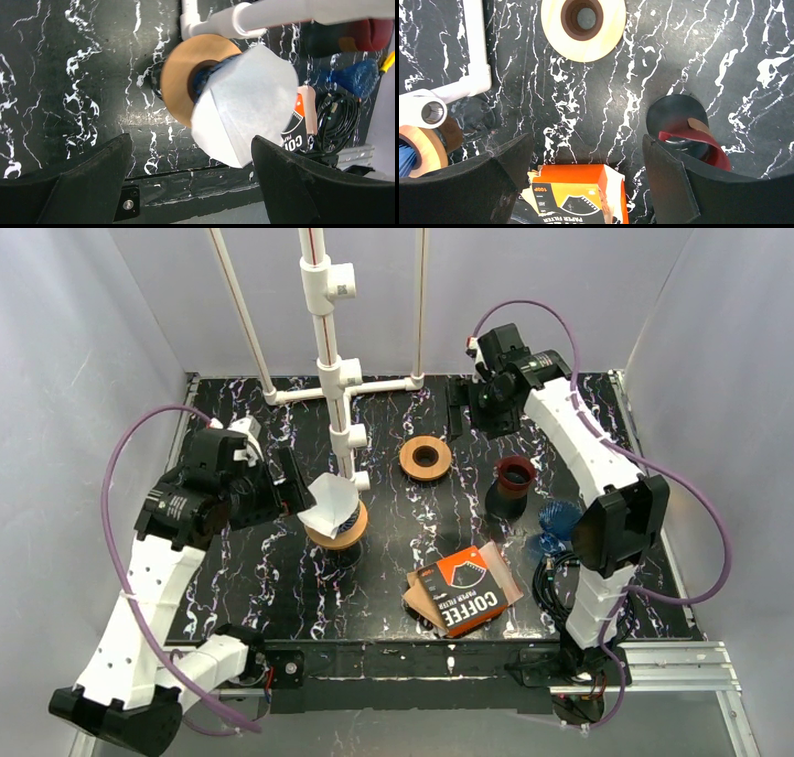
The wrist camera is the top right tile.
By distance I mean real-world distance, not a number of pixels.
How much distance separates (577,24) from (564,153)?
23.5 cm

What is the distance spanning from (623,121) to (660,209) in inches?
9.49

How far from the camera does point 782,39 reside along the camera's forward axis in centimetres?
25.6

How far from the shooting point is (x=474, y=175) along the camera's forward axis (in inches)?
3.06

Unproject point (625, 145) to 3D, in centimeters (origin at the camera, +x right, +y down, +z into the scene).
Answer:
(5.1, 5.6, 36.2)

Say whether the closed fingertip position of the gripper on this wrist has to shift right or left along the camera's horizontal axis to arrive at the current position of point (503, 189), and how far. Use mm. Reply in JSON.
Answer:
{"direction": "left", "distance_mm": 40}

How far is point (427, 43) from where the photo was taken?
1.227 ft

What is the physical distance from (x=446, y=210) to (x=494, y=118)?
375 millimetres

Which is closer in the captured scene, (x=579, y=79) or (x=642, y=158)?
(x=579, y=79)

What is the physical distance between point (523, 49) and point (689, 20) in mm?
258

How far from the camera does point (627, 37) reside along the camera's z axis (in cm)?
29.6

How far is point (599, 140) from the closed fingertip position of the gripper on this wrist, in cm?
22.4

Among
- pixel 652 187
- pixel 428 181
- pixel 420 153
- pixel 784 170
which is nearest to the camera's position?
pixel 428 181

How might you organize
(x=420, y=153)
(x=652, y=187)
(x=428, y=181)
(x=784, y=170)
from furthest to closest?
(x=784, y=170)
(x=420, y=153)
(x=652, y=187)
(x=428, y=181)

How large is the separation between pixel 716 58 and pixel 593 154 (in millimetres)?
254

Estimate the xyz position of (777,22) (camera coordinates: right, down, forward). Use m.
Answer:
(0.226, -0.114, 0.251)

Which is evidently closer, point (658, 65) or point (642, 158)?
point (658, 65)

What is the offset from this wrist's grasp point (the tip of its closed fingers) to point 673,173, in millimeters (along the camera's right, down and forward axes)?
(42, 9, -60)

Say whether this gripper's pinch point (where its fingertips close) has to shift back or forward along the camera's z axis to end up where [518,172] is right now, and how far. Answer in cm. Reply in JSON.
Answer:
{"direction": "back", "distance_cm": 2.7}

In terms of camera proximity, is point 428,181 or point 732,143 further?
point 732,143

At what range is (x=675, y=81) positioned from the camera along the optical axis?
304 mm

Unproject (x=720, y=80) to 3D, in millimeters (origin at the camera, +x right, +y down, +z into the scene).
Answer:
(179, -48, 289)

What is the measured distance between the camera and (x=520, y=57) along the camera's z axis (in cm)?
34.4

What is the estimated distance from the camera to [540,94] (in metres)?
0.362

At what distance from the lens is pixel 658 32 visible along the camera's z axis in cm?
28.4

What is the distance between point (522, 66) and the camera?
34.9 cm

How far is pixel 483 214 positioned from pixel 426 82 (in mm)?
456
